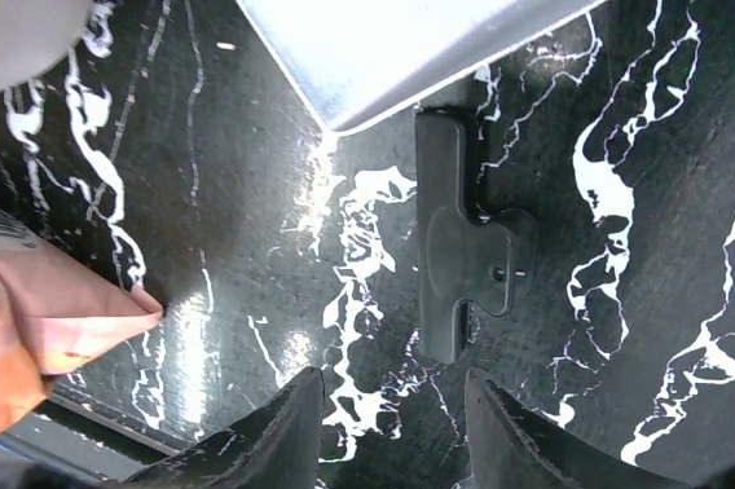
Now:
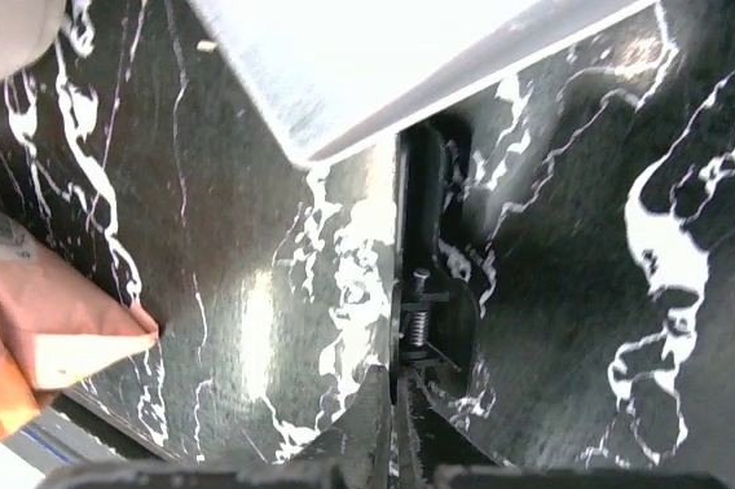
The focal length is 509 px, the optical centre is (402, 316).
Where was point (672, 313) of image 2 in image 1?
[610, 236]
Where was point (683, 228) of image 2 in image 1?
[615, 170]
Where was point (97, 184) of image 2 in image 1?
[104, 175]
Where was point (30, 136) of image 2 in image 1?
[32, 134]
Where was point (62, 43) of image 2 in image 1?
[77, 48]
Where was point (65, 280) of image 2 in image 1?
[68, 268]
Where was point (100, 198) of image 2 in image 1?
[106, 188]
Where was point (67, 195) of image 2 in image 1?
[69, 188]
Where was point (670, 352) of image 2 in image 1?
[612, 267]
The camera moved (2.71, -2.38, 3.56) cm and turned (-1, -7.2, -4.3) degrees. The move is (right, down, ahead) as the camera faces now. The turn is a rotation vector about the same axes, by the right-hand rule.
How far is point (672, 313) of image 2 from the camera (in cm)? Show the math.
Match in image 1: (610, 236)
Lens distortion: small
With the camera's turn undone = (610, 236) rotated by (1, 7.2, 4.3) degrees = (696, 241)
Shift in y = 241 - 313 = -72 px
Pixels from centre = 241 - 316 = -75 px
Depth = (focal length * move down - pixels from centre * move ahead) / shift = (509 * (-2.38) - (-75) * 3.56) / (-72) = (-1211.42 - (-267)) / (-72) = -944.42 / (-72) = 13.1 cm
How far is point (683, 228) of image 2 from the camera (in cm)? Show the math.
Match in image 1: (615, 170)
Lens distortion: small
With the camera's turn undone = (615, 170) rotated by (1, 7.2, 4.3) degrees = (708, 170)
Shift in y = 170 - 228 = -58 px
Pixels from centre = 170 - 316 = -146 px
Depth = (focal length * move down - pixels from centre * move ahead) / shift = (509 * (-2.38) - (-146) * 3.56) / (-58) = (-1211.42 - (-519.76)) / (-58) = -691.66 / (-58) = 11.9 cm
